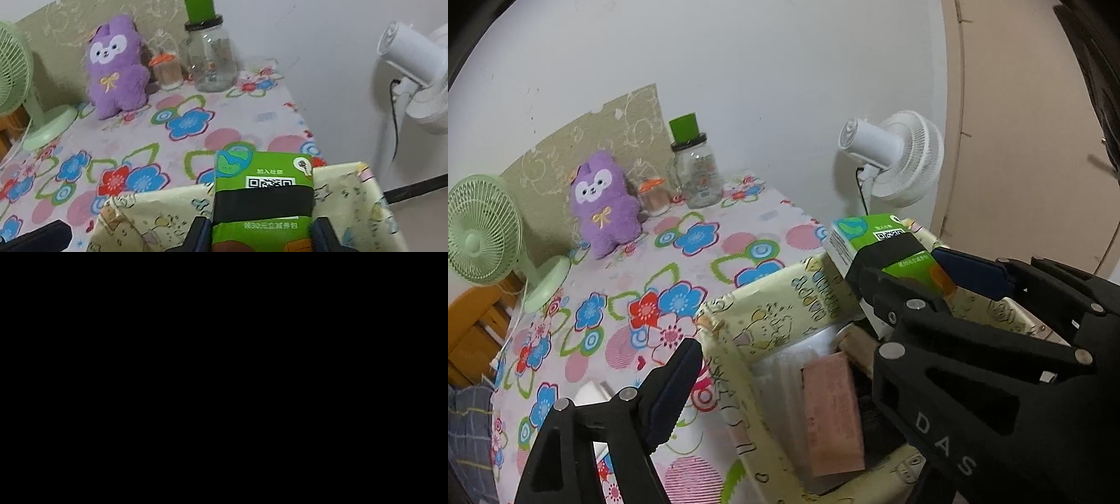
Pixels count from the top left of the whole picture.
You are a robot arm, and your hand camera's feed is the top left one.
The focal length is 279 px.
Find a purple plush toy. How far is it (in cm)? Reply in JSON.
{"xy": [117, 80], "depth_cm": 48.4}
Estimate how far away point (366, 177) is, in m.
0.177
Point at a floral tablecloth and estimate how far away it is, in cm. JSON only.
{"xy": [155, 152], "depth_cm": 39.6}
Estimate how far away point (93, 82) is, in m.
0.490
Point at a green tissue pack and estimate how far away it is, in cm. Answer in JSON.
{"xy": [263, 201], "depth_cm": 12.4}
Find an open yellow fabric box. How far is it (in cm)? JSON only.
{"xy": [358, 201], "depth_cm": 18.5}
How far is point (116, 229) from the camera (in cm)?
18.0
